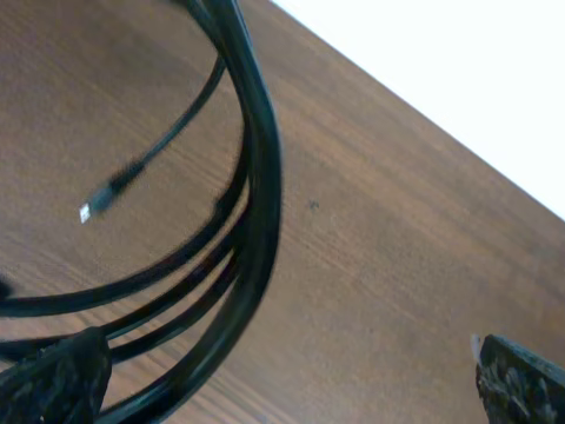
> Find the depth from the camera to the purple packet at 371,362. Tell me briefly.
I don't see a purple packet.
